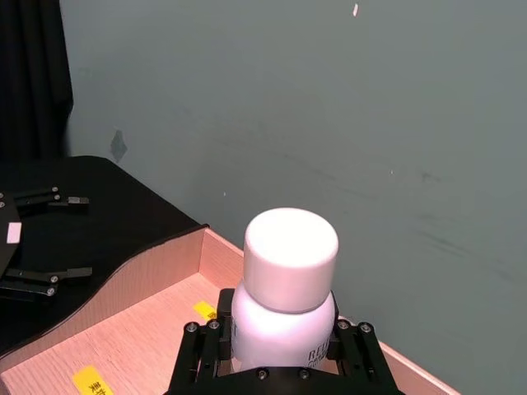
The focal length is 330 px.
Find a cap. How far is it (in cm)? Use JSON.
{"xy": [291, 244], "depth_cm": 11.4}
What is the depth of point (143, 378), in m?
0.227
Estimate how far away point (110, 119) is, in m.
0.721
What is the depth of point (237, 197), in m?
0.519
